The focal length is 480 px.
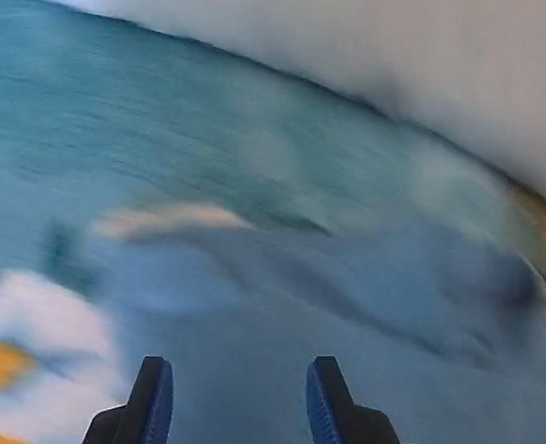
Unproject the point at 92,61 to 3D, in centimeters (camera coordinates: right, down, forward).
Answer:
(-8.6, -7.9, 21.1)

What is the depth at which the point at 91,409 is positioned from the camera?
172 millimetres

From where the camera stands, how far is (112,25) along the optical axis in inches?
8.66

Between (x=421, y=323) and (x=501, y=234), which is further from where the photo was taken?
(x=501, y=234)

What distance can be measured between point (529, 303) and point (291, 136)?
0.206m

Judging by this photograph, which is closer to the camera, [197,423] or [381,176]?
[197,423]

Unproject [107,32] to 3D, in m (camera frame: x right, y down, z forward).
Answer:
(-0.082, -0.097, 0.218)

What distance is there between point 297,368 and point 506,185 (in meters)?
0.217

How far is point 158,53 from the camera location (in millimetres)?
227

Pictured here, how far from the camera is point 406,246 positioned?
0.261 m

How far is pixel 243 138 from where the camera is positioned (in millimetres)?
234

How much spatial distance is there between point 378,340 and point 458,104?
140 mm

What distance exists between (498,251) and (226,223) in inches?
7.56

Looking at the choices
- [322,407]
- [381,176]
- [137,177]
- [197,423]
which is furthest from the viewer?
[381,176]

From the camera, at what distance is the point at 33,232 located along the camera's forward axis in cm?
18.0

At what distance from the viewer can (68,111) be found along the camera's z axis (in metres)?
0.200

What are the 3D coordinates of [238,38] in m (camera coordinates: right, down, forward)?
(-0.015, -0.089, 0.218)

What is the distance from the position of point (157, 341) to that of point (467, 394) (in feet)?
0.573

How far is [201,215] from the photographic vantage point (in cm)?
21.4

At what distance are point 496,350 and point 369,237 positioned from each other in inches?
4.62

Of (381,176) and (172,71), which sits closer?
(172,71)

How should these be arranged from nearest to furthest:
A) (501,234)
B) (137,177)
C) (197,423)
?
1. (197,423)
2. (137,177)
3. (501,234)

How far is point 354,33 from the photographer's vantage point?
228 mm
